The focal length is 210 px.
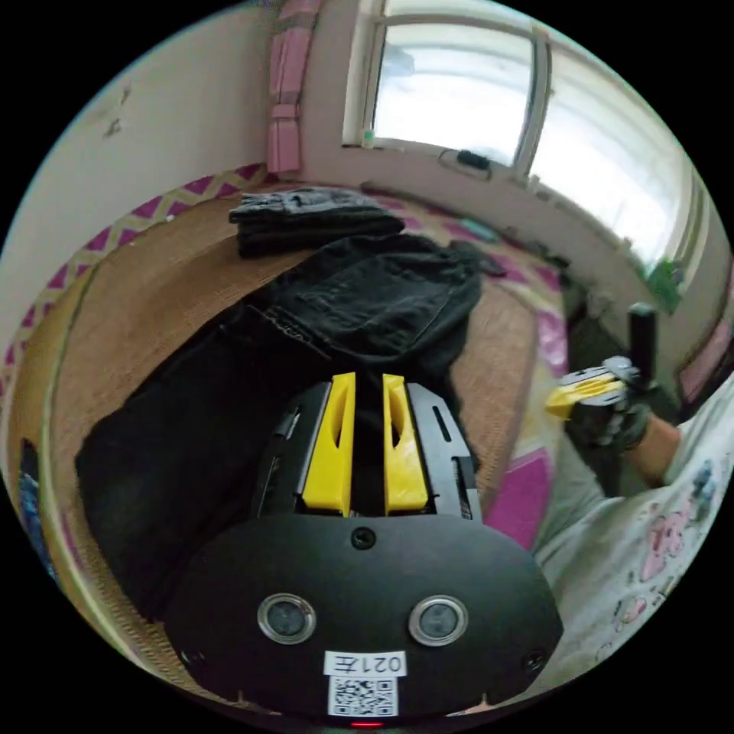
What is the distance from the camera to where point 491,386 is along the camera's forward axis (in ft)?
0.909

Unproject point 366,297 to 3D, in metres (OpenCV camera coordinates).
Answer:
(-0.007, -0.112, 0.307)

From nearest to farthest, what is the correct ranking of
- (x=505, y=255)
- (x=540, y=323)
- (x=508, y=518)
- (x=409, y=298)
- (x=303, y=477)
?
(x=303, y=477) < (x=508, y=518) < (x=409, y=298) < (x=540, y=323) < (x=505, y=255)

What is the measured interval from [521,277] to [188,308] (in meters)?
0.847

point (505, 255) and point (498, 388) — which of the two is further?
point (505, 255)

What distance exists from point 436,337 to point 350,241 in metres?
0.275

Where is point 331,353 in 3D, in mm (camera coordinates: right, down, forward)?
(-44, -21, 234)

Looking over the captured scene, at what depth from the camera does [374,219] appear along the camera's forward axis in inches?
16.95

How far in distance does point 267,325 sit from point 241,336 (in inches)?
1.55

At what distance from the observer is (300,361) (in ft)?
0.765

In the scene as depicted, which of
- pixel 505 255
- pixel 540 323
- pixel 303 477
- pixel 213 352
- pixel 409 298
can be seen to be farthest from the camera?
pixel 505 255

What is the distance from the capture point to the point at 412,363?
0.242 metres

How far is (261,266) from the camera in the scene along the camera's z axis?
380mm

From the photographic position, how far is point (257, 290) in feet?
0.990

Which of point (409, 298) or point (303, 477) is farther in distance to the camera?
point (409, 298)

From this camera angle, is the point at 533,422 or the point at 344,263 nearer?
the point at 533,422

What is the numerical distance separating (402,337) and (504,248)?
31.58 inches

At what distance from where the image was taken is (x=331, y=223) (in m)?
0.407

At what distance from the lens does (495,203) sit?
76.7 cm

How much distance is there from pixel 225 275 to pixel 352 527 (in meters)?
0.494

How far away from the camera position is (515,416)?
10.04 inches

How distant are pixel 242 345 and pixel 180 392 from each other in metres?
0.102

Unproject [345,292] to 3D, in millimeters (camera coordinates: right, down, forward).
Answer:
(-38, -122, 312)
